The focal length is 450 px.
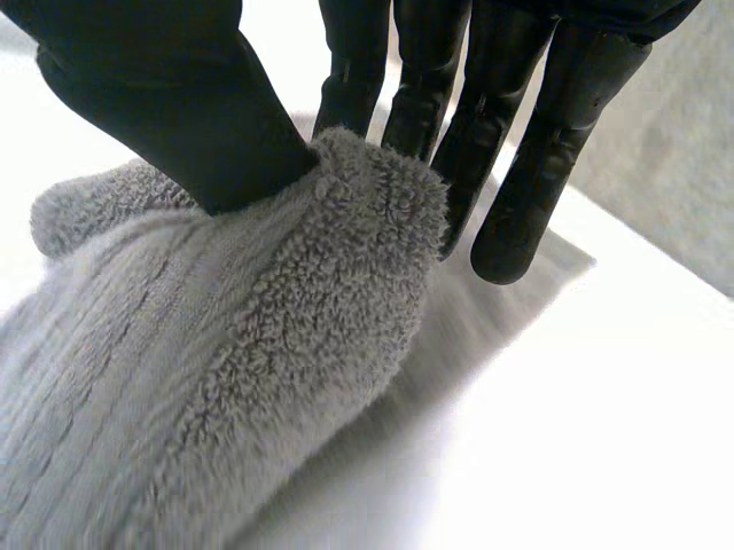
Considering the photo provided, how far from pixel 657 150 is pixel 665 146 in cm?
1.0

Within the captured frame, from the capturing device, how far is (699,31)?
0.536 m

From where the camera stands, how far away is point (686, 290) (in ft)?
1.725

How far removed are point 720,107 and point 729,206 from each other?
0.119m

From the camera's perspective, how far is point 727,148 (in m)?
0.536

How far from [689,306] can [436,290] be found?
0.355 metres

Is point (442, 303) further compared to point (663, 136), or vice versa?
point (663, 136)

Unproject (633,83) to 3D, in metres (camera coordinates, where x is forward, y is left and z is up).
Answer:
(0.593, -0.359, 0.250)

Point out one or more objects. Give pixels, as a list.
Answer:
- towel [288, 332]

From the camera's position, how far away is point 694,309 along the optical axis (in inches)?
19.41

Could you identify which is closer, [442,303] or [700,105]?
[442,303]

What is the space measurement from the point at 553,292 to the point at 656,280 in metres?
0.217

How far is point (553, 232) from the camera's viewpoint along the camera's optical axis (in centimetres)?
48.6

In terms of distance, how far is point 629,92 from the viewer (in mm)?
598

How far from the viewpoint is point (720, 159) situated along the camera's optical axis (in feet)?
1.778

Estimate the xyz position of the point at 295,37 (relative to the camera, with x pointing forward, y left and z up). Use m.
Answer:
(0.781, 0.118, 0.407)

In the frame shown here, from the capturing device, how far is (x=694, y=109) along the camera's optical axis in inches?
21.73

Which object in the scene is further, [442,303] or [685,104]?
[685,104]
